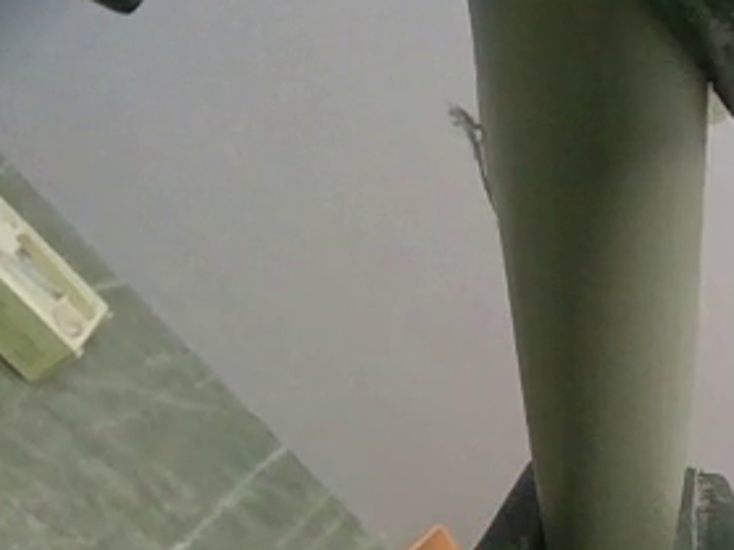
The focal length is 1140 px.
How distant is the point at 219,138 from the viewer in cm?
73.0

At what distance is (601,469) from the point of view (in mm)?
97

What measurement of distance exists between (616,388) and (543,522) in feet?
0.081

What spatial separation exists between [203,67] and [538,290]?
63.9cm

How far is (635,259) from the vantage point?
88 mm

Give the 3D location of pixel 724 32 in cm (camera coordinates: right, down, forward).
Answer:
(2.2, -1.5, 6.9)

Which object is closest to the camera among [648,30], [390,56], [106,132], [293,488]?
[648,30]

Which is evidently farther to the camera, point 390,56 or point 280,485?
point 280,485

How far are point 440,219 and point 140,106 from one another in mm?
182

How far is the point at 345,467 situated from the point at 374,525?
0.172 ft

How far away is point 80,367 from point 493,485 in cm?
28.4

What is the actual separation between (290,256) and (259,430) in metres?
0.125

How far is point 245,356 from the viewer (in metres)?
0.791

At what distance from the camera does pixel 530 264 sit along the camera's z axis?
3.64 inches

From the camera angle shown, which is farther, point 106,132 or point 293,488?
point 293,488

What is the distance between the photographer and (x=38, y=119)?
742 mm

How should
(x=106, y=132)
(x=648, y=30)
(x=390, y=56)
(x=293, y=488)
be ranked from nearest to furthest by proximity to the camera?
(x=648, y=30), (x=390, y=56), (x=106, y=132), (x=293, y=488)

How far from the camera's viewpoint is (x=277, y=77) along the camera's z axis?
0.708 meters

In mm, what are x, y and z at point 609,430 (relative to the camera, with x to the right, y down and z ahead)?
(20, 13, 96)

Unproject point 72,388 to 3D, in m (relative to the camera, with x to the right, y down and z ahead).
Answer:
(-0.152, 0.063, 0.677)

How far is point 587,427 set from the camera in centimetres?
9.6

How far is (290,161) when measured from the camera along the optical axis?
2.394 ft
